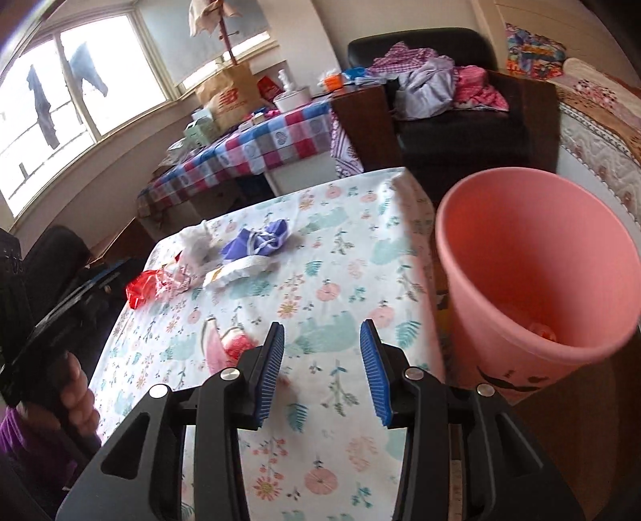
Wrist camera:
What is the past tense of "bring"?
The past tense of "bring" is "brought".
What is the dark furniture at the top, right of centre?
A black armchair
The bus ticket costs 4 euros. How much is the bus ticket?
The bus ticket costs 4 euros.
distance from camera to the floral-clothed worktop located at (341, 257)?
25.8 centimetres
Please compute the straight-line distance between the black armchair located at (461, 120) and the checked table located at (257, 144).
81.5 centimetres
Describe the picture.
A gripper reaches over a table with a floral cloth and crumpled wrappers, with a pink bin, a black armchair and a window around it.
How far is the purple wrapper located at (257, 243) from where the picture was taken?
29.8 centimetres
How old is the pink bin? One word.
Unknown
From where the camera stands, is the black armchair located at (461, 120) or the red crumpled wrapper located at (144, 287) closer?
the red crumpled wrapper
